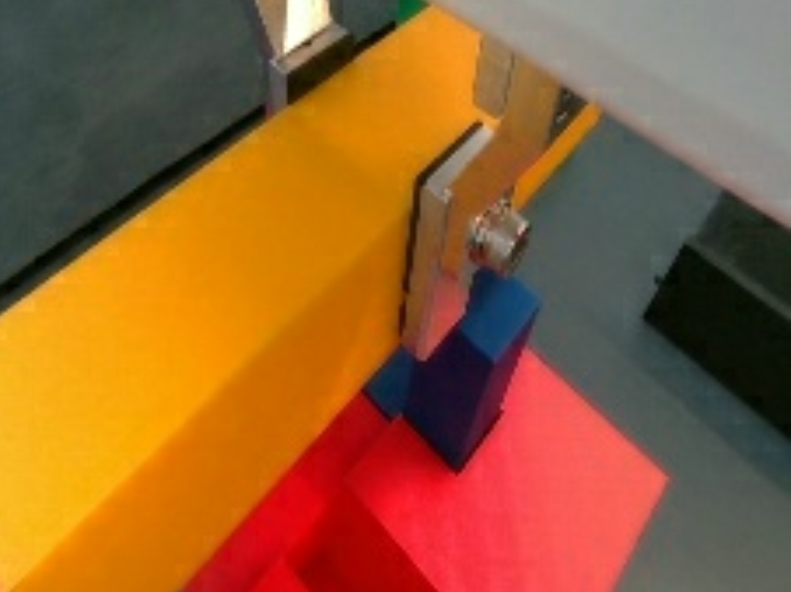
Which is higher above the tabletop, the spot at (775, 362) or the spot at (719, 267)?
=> the spot at (719, 267)
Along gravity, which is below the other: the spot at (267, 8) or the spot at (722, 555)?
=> the spot at (722, 555)
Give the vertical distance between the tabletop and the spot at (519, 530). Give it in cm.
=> approximately 5.3 centimetres
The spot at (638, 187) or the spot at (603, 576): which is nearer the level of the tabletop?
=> the spot at (638, 187)
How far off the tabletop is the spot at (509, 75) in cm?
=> approximately 19.6 centimetres
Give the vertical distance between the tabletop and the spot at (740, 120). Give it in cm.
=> approximately 22.1 centimetres
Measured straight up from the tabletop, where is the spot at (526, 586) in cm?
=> approximately 5.3 centimetres
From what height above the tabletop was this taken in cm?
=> approximately 24.8 centimetres
